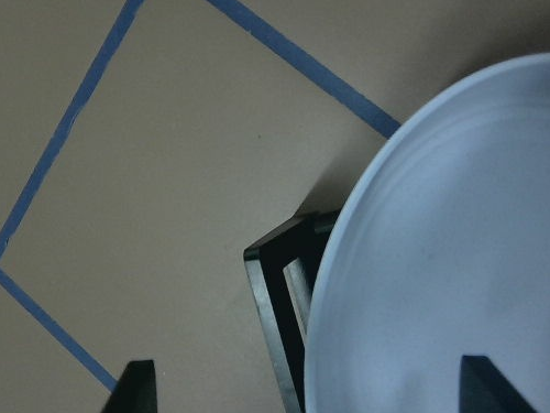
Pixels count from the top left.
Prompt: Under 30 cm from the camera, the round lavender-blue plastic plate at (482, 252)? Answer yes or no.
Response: yes

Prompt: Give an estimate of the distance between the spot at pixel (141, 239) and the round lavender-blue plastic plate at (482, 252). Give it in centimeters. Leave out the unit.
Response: 18.8

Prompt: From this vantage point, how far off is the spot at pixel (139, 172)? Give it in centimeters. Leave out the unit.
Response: 29.4

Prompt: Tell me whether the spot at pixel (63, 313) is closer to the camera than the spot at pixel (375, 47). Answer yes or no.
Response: no

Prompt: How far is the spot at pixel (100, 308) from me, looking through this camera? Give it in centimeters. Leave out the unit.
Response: 32.0

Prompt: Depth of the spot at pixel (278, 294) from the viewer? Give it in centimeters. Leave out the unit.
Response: 21.1

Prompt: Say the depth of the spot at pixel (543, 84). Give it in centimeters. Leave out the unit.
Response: 17.3

